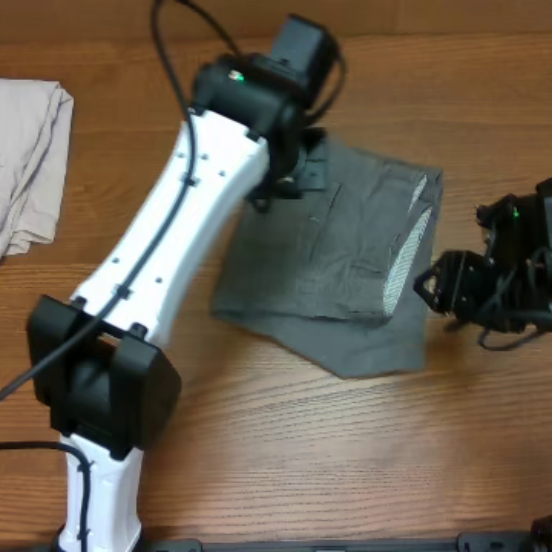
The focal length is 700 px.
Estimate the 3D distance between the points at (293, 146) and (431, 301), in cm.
25.1
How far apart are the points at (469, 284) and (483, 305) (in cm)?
2.6
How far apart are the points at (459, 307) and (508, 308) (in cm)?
5.0
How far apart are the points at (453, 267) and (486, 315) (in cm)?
5.9
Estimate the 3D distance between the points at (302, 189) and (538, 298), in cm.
25.5
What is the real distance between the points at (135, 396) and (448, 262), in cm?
38.0
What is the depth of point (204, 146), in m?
0.513
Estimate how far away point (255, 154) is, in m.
0.523
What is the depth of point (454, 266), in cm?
71.1
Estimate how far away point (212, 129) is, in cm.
51.8
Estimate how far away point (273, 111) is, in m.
0.523
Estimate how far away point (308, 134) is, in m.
0.713
